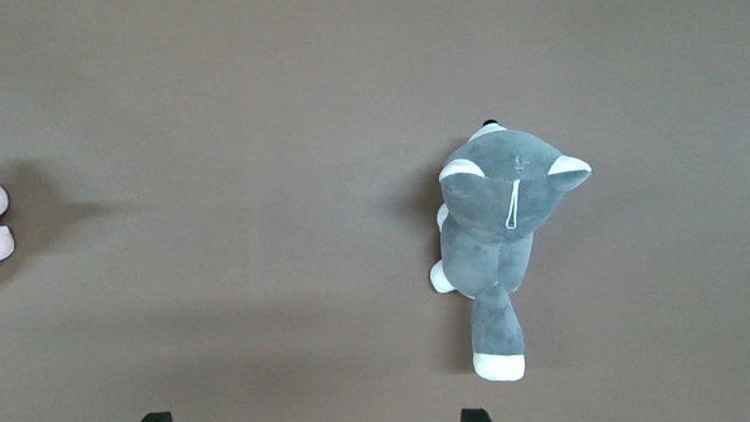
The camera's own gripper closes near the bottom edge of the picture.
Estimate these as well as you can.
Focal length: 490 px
The plush toy @ (x=505, y=179) is on the left or the right of the end effector? -> right
Find how much the plush toy @ (x=505, y=179) is above or below the end effector axis, per the wrist camera. -> up: 3.3 inches
How much does the wrist need to advance for the fingertips to be even with the plush toy @ (x=505, y=179)? -> roughly 11.6 inches
